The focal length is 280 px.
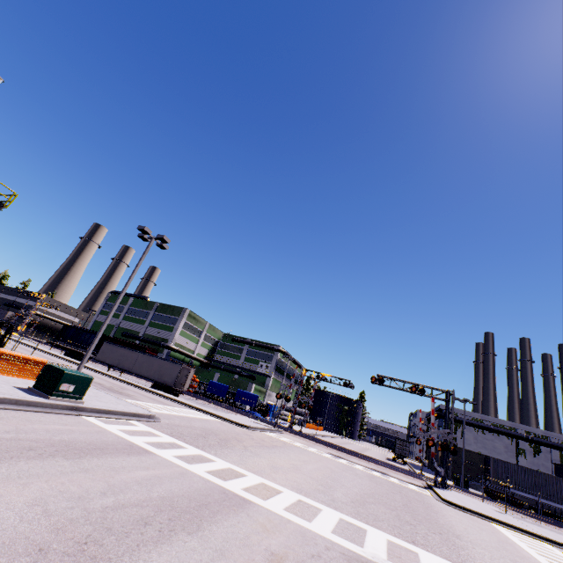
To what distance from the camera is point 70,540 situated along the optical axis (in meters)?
4.02

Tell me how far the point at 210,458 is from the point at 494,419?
52.5m

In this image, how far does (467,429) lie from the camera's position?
4625 centimetres

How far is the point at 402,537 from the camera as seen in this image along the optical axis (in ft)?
29.6

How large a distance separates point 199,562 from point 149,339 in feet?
190

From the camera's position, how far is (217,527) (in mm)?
5766

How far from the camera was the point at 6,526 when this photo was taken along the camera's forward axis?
3885 mm

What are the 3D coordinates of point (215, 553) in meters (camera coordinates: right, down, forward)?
(-1.12, 4.67, 4.83)

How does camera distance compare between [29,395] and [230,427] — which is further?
[230,427]

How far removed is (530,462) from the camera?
138 feet

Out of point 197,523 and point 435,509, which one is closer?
point 197,523

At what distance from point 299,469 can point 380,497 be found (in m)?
4.21

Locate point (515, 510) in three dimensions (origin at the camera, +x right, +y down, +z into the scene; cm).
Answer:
(2217, 2167, 2662)

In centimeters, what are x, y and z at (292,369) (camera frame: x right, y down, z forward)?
(296, 2381, 7581)

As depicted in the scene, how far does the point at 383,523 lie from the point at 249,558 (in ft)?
23.7

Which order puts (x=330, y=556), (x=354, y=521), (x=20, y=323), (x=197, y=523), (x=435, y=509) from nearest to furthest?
(x=197, y=523), (x=330, y=556), (x=354, y=521), (x=435, y=509), (x=20, y=323)

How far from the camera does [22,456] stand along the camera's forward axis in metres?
6.07

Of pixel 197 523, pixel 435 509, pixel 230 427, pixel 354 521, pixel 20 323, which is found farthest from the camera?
pixel 20 323

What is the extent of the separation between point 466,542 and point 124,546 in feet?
43.1

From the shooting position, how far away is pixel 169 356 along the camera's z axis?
55938 mm

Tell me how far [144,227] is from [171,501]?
52.0 ft

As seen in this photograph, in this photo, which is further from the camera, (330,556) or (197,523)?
(330,556)

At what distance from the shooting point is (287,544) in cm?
602
